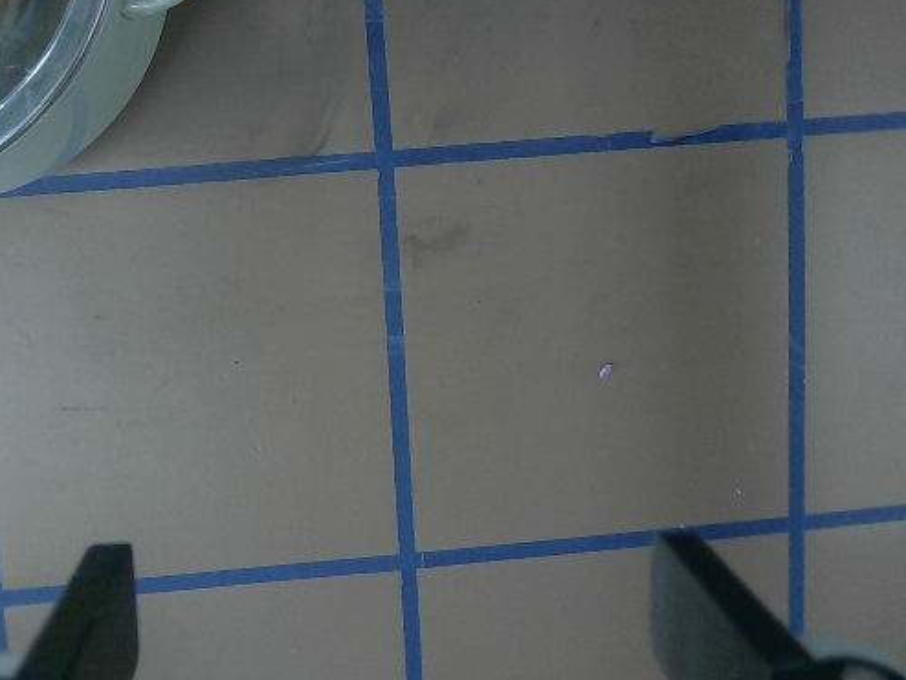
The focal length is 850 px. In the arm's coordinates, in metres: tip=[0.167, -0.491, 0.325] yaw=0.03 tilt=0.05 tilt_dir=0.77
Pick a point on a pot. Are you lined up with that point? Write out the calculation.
Pot: at (8, 114)
Spot straight below the gripper: (326, 310)
Error right in the picture ≈ -0.129 m
Error up in the picture ≈ 0.101 m
Picture right, in the arm's axes = (cos(yaw), sin(yaw)) = (cos(0.03), sin(0.03)) = (1.000, 0.030)
Picture up, in the arm's axes = (-sin(yaw), cos(yaw)) = (-0.030, 1.000)
Move = error right · picture right + error up · picture up = -0.129 · (1.000, 0.030) + 0.101 · (-0.030, 1.000) = (-0.132, 0.097) m
New position = tip + move = (0.167, -0.491) + (-0.132, 0.097) = (0.035, -0.394) m
Length of the move = √((-0.132)² + 0.097²) = 0.164 m
Lined up (within 0.02 m)? 0.164 ≥ 0.02, so no
